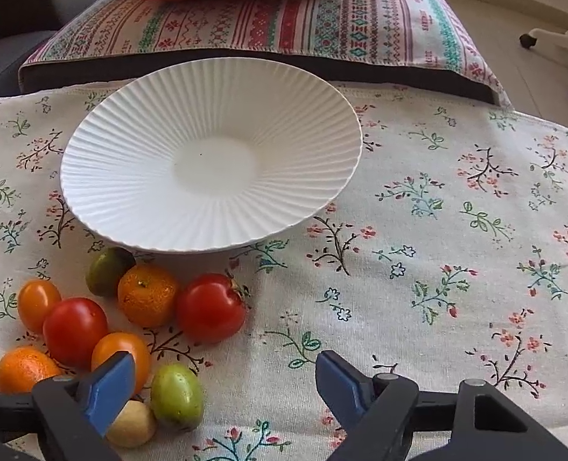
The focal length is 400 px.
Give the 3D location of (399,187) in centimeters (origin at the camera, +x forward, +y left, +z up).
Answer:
(29.4, -8.8, 3.3)

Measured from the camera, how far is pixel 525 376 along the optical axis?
0.648 feet

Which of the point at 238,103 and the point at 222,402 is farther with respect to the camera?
the point at 238,103

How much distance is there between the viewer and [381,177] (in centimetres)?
30.1

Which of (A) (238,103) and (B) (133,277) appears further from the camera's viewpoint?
(A) (238,103)

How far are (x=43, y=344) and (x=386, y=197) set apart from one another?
25.8cm

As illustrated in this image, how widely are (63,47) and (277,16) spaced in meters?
0.257

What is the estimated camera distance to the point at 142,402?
0.622 feet

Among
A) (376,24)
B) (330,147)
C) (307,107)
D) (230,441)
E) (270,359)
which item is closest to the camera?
(230,441)

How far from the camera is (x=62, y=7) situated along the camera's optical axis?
511 mm

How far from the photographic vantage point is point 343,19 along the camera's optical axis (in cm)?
36.1

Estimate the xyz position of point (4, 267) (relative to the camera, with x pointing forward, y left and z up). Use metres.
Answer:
(0.251, 0.212, -0.025)

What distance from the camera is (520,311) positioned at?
0.225 metres

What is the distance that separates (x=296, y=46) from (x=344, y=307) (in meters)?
0.257

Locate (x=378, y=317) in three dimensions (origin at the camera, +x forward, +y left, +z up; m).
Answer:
(0.227, -0.056, -0.050)

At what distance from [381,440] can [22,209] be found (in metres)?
0.331

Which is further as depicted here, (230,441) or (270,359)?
(270,359)

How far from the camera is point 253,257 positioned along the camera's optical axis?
0.247m

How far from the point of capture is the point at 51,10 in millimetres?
500

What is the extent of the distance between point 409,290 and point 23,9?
2.270 feet

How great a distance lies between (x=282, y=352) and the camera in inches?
8.36

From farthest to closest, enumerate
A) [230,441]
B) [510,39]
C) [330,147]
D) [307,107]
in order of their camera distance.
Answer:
[510,39]
[307,107]
[330,147]
[230,441]

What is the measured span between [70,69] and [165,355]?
36.5cm
